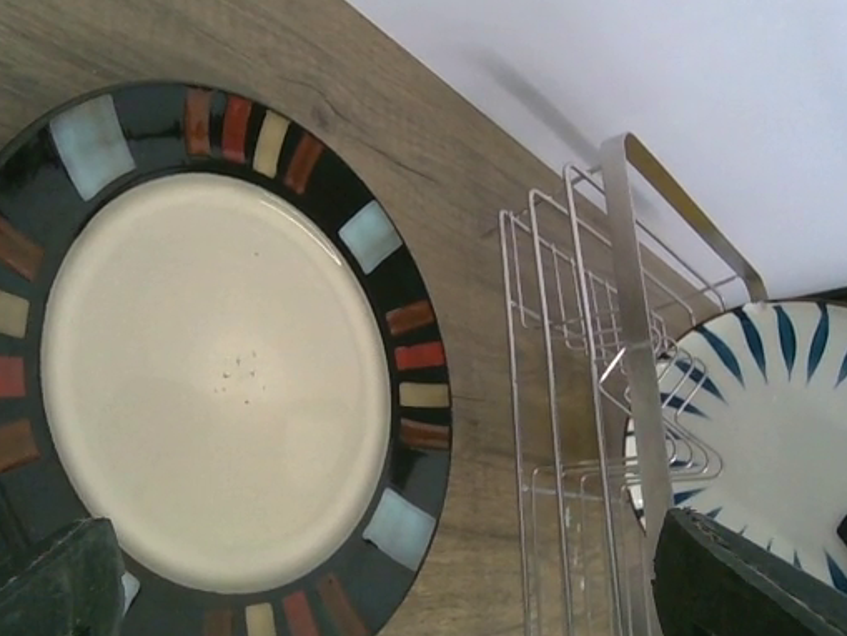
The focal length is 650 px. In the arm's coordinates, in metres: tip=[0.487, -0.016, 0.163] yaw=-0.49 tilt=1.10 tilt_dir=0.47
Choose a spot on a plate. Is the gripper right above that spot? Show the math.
Plate: at (187, 347)
Where the gripper would land: (6, 570)
Gap right in the image ≈ 0.043 m
Gap up in the image ≈ 0.077 m
Image right, in the arm's axes = (cos(yaw), sin(yaw)) = (cos(-0.49), sin(-0.49)) = (0.882, -0.471)
Image up, in the arm's axes = (-sin(yaw), cos(yaw)) = (0.471, 0.882)
Move = gap right × image right + gap up × image up = 0.043 × (0.882, -0.471) + 0.077 × (0.471, 0.882) = (0.074, 0.048) m
Goal = tip + move = (0.487, -0.016) + (0.074, 0.048) = (0.561, 0.032) m
Length of the move = √(0.074² + 0.048²) = 0.088 m
Lined up (within 0.02 m)? 0.088 ≥ 0.02, so no
